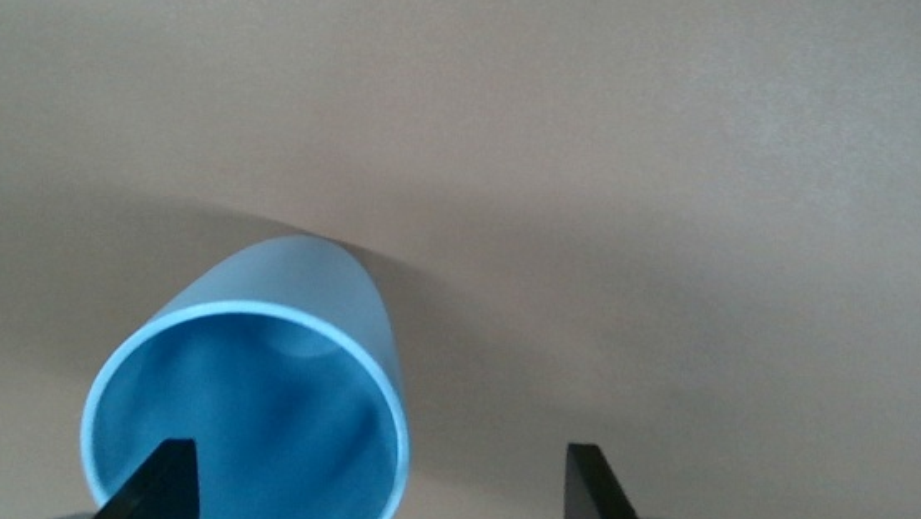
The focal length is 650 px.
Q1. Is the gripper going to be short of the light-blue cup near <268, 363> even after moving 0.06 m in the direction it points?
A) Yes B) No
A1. A

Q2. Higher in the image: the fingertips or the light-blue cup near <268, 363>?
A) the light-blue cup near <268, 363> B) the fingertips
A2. A

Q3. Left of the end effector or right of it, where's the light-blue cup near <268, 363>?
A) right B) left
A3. B

